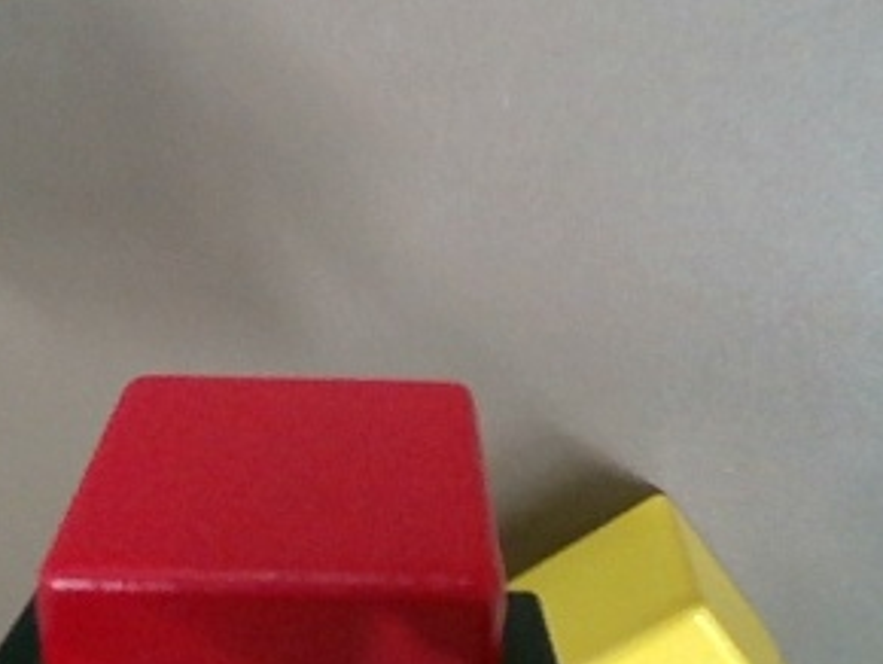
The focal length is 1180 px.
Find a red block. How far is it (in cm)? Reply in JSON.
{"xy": [260, 641], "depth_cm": 12.3}
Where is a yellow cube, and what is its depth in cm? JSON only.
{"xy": [668, 641], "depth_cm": 23.5}
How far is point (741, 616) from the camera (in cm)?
26.7
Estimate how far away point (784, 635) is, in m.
0.289
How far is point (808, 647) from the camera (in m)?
0.290
